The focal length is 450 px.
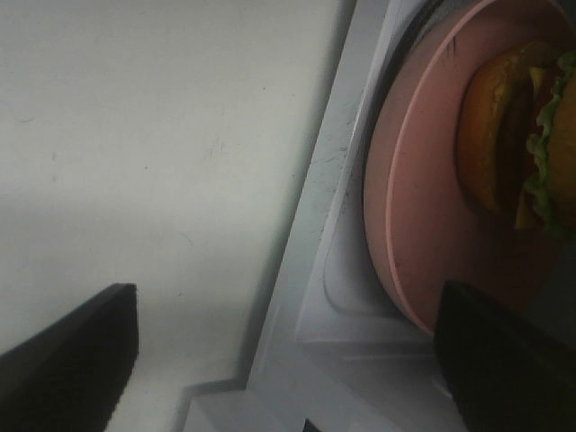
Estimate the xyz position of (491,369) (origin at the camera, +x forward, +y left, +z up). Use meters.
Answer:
(0.094, -0.042, -0.036)

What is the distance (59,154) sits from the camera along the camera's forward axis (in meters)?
0.21

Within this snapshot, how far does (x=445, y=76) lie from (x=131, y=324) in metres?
0.22

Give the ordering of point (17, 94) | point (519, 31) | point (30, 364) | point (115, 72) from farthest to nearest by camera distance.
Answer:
1. point (519, 31)
2. point (115, 72)
3. point (17, 94)
4. point (30, 364)

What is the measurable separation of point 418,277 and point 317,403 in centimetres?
11.8

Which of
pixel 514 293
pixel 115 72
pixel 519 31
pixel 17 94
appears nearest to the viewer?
pixel 17 94

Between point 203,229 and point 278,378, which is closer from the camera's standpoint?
point 278,378

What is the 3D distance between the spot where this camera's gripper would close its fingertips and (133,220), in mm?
137

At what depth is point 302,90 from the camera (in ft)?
0.90

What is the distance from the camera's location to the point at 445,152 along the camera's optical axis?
0.902 feet

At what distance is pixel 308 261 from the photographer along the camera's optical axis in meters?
0.23

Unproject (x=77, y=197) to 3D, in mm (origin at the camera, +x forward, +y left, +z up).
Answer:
(214, 99, 1)

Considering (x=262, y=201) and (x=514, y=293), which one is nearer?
(x=262, y=201)

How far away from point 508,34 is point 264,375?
0.801 feet

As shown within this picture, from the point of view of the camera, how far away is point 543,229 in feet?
0.80

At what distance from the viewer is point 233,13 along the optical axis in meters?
0.24

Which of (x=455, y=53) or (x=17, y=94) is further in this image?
(x=455, y=53)

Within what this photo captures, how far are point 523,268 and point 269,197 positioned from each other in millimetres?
186

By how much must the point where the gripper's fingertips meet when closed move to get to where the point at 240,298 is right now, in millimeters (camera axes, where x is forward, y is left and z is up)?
(157, 29, -30)

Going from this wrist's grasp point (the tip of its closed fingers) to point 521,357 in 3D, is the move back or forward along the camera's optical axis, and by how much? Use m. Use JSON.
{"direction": "back", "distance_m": 0.037}

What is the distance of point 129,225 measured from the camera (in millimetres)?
230

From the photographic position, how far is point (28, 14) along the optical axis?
0.623 feet

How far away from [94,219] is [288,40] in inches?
5.71

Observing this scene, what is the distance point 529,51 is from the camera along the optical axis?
0.26m

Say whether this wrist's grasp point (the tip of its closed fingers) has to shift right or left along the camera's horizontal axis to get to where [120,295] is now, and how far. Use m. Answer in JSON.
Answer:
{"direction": "left", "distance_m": 0.040}

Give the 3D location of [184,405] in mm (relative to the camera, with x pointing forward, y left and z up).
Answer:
(268, 62, -122)

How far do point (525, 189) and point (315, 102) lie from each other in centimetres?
12.8
